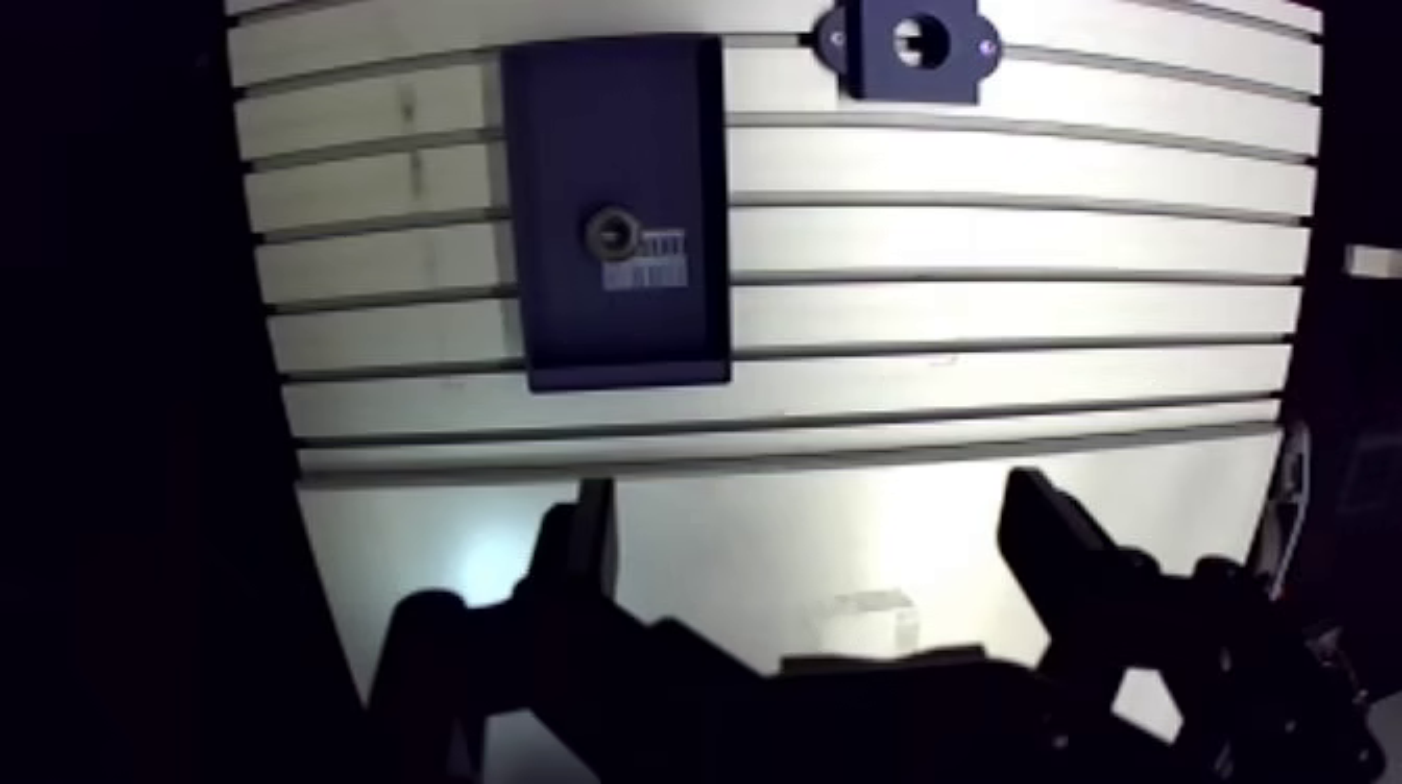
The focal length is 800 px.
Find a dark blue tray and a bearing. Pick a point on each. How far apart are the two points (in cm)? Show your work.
Dark blue tray: at (626, 126), depth ≈ 45.4 cm
Bearing: at (612, 228), depth ≈ 47.4 cm
Difference across the image ≈ 5.9 cm
Depth difference = 47.4 − 45.4 = 2.0 cm
Distance = √(difference across the image² + depth difference²) = √(5.9² + 2.0²) = 6.2 cm
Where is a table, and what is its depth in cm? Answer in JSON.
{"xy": [983, 334], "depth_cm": 51.4}
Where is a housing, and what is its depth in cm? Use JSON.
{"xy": [912, 78], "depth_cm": 42.7}
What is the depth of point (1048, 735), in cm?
7.8
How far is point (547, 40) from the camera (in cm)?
43.9
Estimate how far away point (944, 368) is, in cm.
52.4
